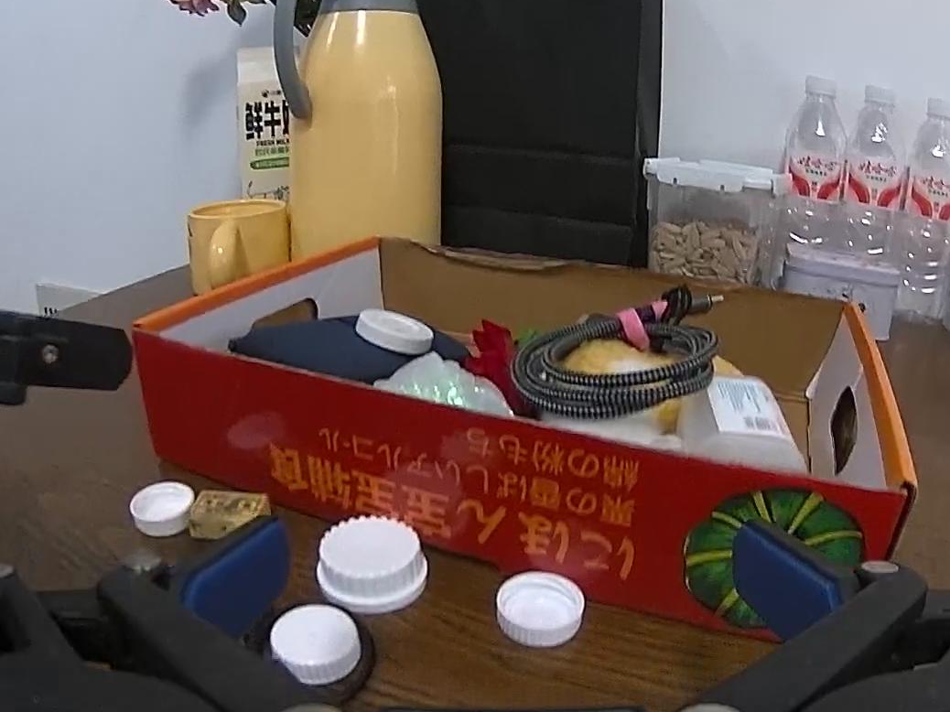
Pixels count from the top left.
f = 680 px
I'm curious how wide the white round cap at pixel 540,608 is. (Unit: cm)
~3.0 cm
Distance from the white round cap at pixel 540,608 to the cardboard box at pixel 642,525? (Unit: cm)
~4.5 cm
